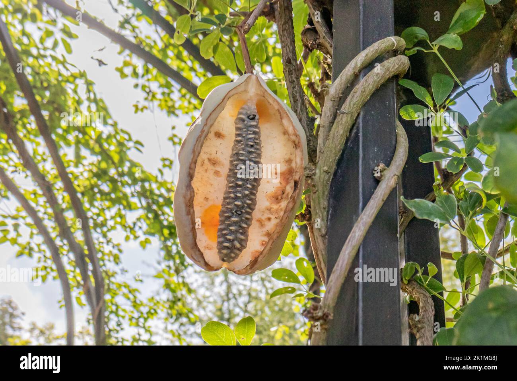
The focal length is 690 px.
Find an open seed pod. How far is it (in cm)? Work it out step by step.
Pixel: (239, 178)
Opposite edges: (226, 267), (256, 75)
Apparent span = sqrt((256 - 226)^2 + (267 - 75)^2) = 194 px
Physical span ≈ 10.7 cm
Depth = focal length * physical span / apparent span = 690 * 10.7 / 194 = 38.1 cm
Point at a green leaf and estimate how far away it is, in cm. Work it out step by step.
Pixel: (426, 210)
Opposite edges: (401, 199), (448, 219)
Apparent span = sqrt((448 - 401)^2 + (219 - 199)^2) = 51 px
Physical span ≈ 2.6 cm
Depth = focal length * physical span / apparent span = 690 * 2.6 / 51 = 35.2 cm
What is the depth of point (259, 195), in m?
0.391
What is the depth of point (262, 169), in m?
0.389
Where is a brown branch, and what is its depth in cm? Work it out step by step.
Pixel: (360, 235)
Opposite edges: (313, 344), (405, 132)
Apparent span = sqrt((405 - 313)^2 + (344 - 132)^2) = 231 px
Physical span ≈ 11.4 cm
Depth = focal length * physical span / apparent span = 690 * 11.4 / 231 = 34.1 cm
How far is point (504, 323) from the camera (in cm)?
29.0
